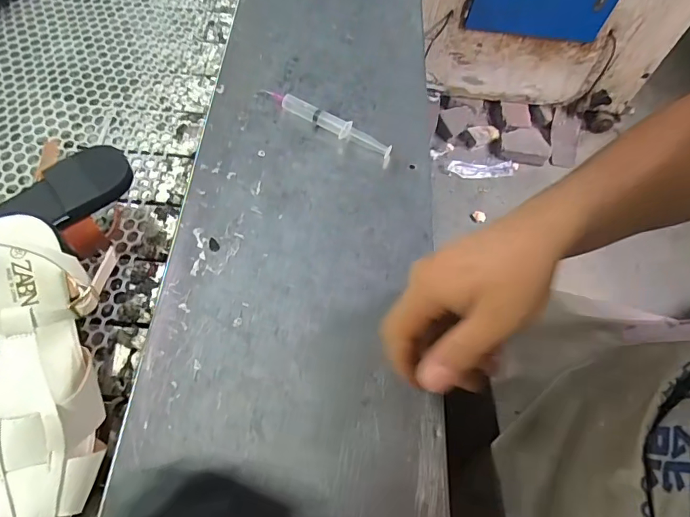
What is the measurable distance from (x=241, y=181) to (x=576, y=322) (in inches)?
15.03

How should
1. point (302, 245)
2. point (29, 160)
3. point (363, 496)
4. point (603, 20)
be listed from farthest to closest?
point (603, 20)
point (29, 160)
point (302, 245)
point (363, 496)

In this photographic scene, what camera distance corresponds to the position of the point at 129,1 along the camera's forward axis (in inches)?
25.19

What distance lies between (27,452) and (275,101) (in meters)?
0.397

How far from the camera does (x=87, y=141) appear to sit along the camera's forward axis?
1.682 feet

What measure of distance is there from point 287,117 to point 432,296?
0.980ft

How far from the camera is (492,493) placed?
0.439 metres

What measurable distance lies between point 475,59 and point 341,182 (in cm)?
121.6

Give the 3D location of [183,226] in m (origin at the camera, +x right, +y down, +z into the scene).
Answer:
(-0.150, -0.030, 0.425)

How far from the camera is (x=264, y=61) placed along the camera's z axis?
55.0 centimetres

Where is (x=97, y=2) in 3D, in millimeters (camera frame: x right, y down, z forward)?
(-352, -365, 637)

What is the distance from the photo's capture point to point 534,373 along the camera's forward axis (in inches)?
18.94

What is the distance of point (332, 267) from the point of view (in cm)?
43.2

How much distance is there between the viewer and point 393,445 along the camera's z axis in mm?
365

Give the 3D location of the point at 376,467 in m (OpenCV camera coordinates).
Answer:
(0.023, 0.156, 0.357)

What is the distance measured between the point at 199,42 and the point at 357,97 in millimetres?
242

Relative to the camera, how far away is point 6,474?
0.304 meters

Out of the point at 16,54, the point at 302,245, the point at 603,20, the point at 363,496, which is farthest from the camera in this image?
the point at 603,20

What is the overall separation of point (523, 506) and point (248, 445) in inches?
9.73

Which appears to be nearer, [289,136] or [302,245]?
[302,245]

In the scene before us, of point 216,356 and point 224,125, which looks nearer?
point 216,356

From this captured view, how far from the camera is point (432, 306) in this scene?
0.315 meters

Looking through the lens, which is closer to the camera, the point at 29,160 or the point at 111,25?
the point at 29,160
